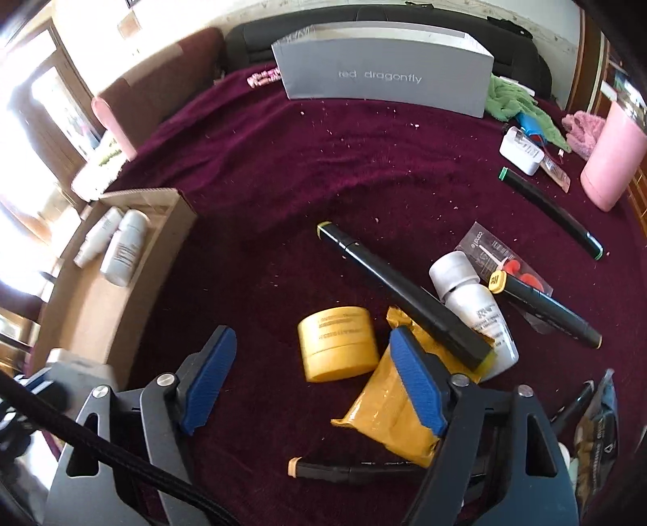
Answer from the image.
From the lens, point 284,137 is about 26.4 cm away.
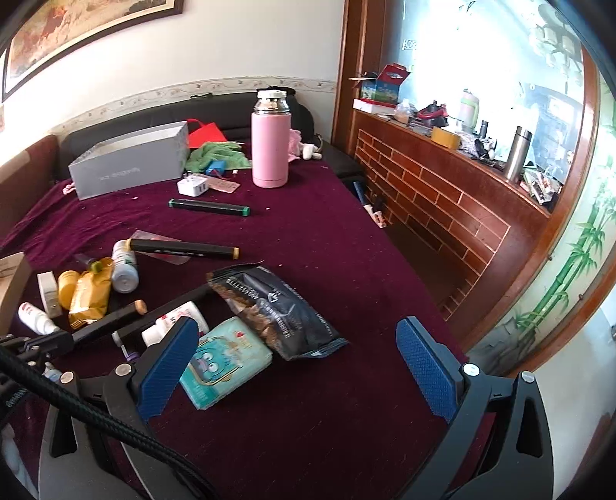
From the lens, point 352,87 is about 126.4 cm away.
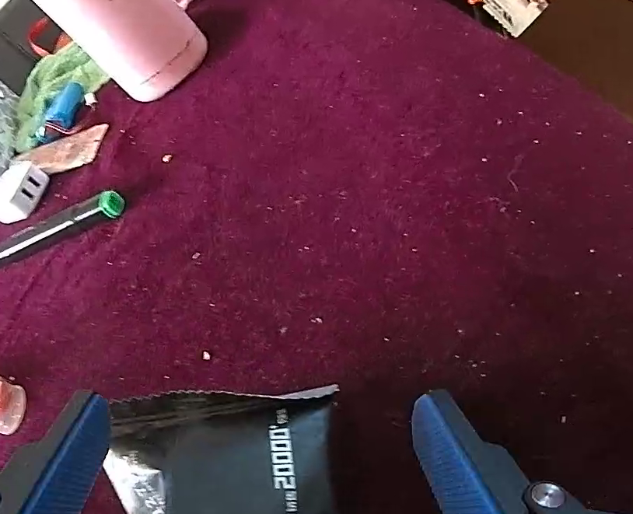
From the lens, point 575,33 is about 53.4 cm away.
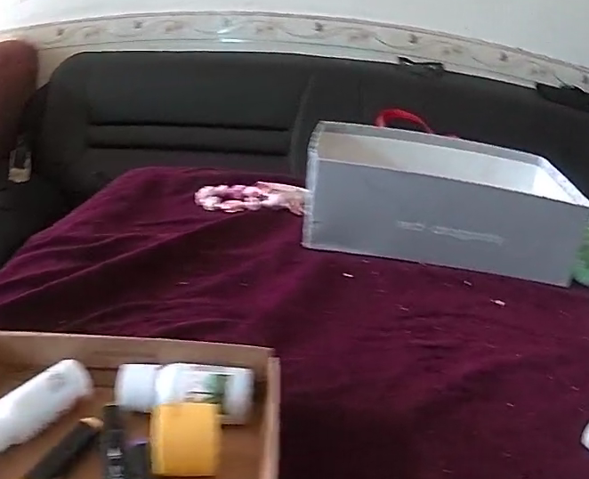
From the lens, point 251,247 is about 54.6 cm away.
